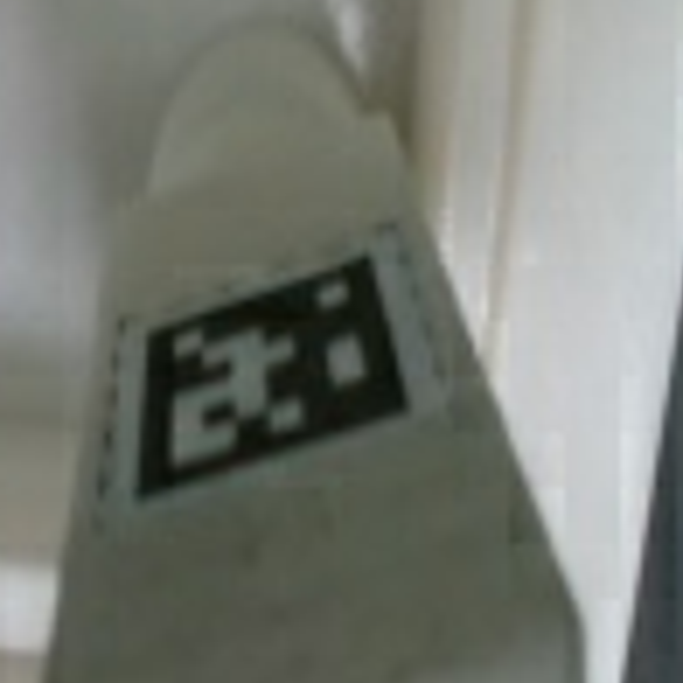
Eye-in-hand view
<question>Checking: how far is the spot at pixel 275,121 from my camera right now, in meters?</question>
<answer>0.139 m.</answer>
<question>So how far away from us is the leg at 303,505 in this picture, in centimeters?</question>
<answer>8.1 cm.</answer>
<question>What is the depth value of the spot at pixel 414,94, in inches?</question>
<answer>6.0 in.</answer>
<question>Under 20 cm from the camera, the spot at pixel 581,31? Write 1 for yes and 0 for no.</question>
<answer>1</answer>
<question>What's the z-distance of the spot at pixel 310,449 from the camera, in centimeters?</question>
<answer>8.6 cm.</answer>
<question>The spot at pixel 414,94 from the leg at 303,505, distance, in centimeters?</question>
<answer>7.7 cm.</answer>
